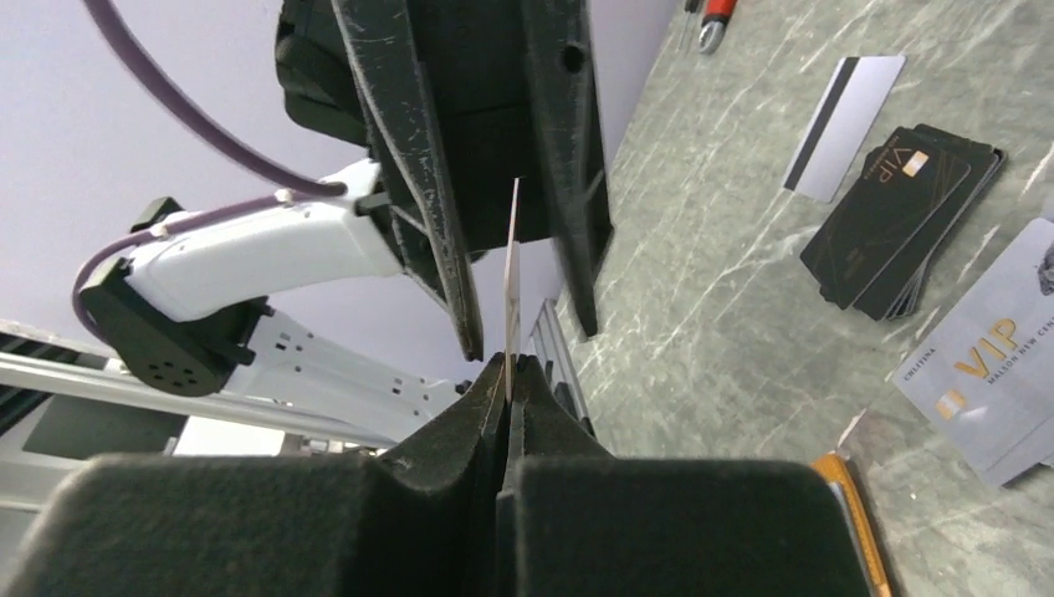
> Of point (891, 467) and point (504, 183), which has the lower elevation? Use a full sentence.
The one that's lower is point (891, 467).
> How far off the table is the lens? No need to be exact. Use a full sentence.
The lens's height over the table is 23 centimetres.
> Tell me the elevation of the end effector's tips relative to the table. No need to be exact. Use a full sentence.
The tool tip's height over the table is 19 centimetres.
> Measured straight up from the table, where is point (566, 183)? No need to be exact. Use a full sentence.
Point (566, 183) is 19 centimetres above the table.
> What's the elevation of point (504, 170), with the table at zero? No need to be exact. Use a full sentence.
Point (504, 170) is 20 centimetres above the table.
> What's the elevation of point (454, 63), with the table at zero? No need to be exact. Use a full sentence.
Relative to the table, the height of point (454, 63) is 23 centimetres.
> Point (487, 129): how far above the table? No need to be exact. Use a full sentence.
Point (487, 129) is 21 centimetres above the table.
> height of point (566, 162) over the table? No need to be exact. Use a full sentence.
Measured up from the table, point (566, 162) is at 19 centimetres.
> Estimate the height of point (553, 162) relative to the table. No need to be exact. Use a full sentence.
Point (553, 162) is 20 centimetres above the table.
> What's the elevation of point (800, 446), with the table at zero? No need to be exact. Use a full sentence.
Measured up from the table, point (800, 446) is at 0 centimetres.
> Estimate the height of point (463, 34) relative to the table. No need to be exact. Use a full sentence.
Measured up from the table, point (463, 34) is at 23 centimetres.
